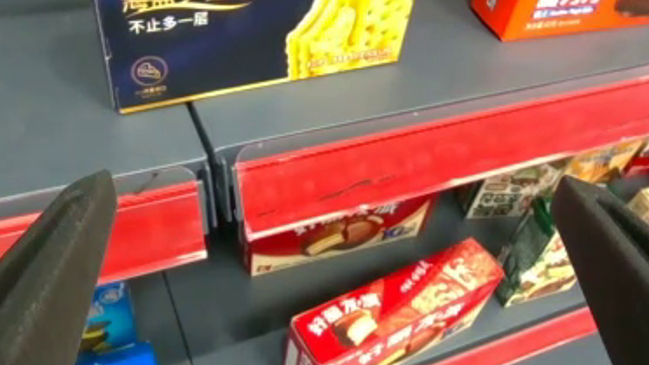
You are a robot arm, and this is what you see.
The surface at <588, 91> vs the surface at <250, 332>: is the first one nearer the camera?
Yep.

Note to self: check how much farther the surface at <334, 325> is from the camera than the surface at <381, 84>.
Around 23.5 cm.

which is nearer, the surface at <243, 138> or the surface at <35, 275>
The surface at <35, 275>.

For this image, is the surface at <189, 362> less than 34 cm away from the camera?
Nope.

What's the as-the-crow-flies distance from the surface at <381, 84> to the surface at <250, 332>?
Around 42.3 cm.

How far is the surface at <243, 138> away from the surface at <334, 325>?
Around 32.1 cm.

